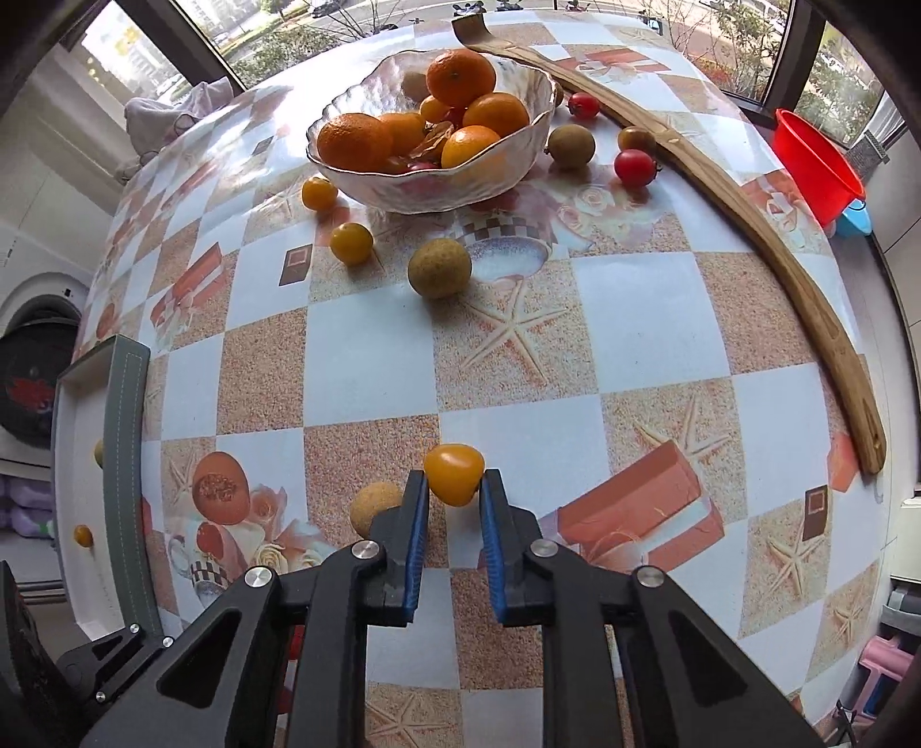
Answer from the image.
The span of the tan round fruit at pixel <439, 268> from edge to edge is 1.1 inches.
